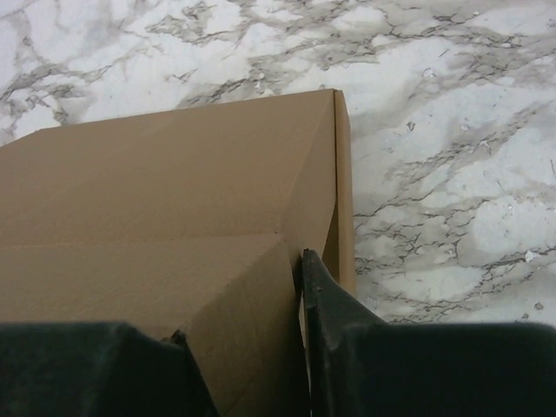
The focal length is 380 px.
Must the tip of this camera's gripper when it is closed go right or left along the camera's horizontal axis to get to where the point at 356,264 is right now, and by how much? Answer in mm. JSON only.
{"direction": "right", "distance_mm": 60}

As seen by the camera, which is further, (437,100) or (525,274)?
(437,100)

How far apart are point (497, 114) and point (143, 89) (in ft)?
1.042

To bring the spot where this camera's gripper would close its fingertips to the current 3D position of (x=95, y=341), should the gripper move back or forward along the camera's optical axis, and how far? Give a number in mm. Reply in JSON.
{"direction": "back", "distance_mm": 116}

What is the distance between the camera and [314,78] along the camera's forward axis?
32.6cm

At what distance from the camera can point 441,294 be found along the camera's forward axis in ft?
0.929

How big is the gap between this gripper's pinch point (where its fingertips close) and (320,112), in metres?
0.119

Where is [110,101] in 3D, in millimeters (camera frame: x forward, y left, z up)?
(386, 166, 107)

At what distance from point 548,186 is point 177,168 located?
0.262 metres

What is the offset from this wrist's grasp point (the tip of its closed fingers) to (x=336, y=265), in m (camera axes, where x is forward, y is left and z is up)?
(0.099, -0.035, -0.018)

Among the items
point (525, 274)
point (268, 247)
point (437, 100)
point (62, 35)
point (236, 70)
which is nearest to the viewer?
point (268, 247)

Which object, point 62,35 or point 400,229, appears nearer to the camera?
point 400,229

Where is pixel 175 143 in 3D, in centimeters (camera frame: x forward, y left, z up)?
(23.2, 6.2, 3.9)

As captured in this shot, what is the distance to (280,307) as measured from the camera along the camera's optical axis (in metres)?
0.106

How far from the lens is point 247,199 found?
0.156 meters

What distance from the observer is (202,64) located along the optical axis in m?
0.359

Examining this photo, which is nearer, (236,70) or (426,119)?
(426,119)

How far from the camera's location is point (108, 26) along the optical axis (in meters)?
0.394

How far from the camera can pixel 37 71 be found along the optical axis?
0.415 m

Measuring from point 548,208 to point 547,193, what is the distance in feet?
0.038

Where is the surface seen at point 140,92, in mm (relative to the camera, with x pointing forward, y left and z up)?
(376, 134, 113)

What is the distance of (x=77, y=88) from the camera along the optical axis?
1.308 feet

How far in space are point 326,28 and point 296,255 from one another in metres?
0.255

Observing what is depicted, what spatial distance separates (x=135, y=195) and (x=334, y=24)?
24.0 centimetres

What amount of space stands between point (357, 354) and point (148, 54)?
0.404m

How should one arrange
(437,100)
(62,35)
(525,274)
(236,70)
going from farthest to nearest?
(62,35) > (236,70) > (437,100) > (525,274)

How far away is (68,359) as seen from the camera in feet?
0.107
